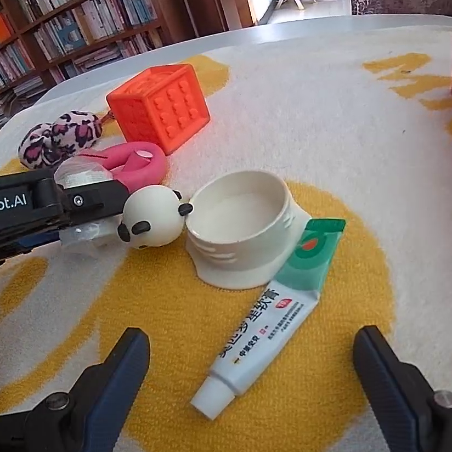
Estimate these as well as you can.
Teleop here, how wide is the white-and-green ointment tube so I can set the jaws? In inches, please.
0.8 inches.
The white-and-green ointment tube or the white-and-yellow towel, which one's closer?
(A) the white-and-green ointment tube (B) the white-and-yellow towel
(B) the white-and-yellow towel
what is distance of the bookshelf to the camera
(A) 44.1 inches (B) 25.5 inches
(A) 44.1 inches
